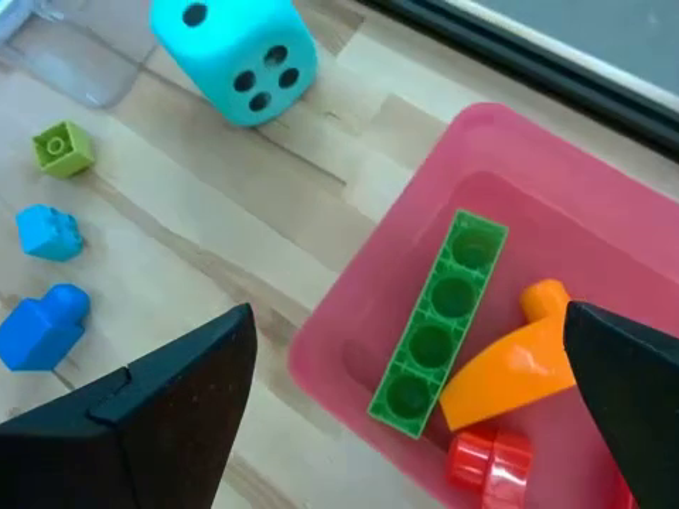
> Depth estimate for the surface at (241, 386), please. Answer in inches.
3.8
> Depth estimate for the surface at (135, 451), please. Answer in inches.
2.5
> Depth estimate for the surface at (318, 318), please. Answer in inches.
12.2
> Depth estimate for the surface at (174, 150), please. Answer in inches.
14.4
